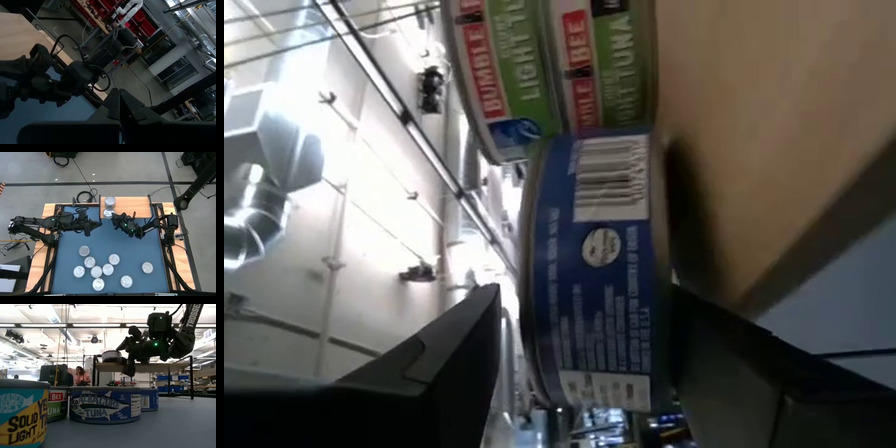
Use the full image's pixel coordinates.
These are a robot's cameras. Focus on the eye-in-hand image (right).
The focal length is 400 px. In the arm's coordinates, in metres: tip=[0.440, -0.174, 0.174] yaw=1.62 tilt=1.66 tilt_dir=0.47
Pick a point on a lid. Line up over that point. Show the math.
Lid: at (529, 310)
Spot straight below the gripper: (703, 279)
Gap right in the picture ≈ -0.009 m
Gap up in the picture ≈ 0.008 m (as if seen from straight overhead; perspective puts the point's pixel below the landing spot)
Picture right, in the arm's axes = (cos(yaw), sin(yaw)) = (cos(1.62), sin(1.62)) = (-0.049, 0.999)
Picture up, in the arm's axes = (-sin(yaw), cos(yaw)) = (-0.999, -0.049)
Move = gap right * picture right + gap up * picture up = -0.009 * (-0.049, 0.999) + 0.008 * (-0.999, -0.049) = (-0.008, -0.009) m
Target = tip + move = (0.440, -0.174) + (-0.008, -0.009) = (0.432, -0.183) m
Length of the move = sqrt((-0.008)^2 + (-0.009)^2) = 0.012 m
Lined up before moving (within 0.02 m)? 0.012 < 0.02, so yes
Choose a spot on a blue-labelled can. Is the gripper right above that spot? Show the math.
Blue-labelled can: at (596, 274)
Spot straight below the gripper: (703, 279)
Gap right in the picture ≈ -0.016 m
Gap up in the picture ≈ 0.006 m
Picture right, in the arm's axes = (cos(yaw), sin(yaw)) = (cos(1.62), sin(1.62)) = (-0.049, 0.999)
Picture up, in the arm's axes = (-sin(yaw), cos(yaw)) = (-0.999, -0.049)
Move = gap right * picture right + gap up * picture up = -0.016 * (-0.049, 0.999) + 0.006 * (-0.999, -0.049) = (-0.005, -0.016) m
Target = tip + move = (0.440, -0.174) + (-0.005, -0.016) = (0.435, -0.190) m
Length of the move = sqrt((-0.005)^2 + (-0.016)^2) = 0.017 m
Lined up (within 0.02 m)? 0.017 < 0.02, so yes
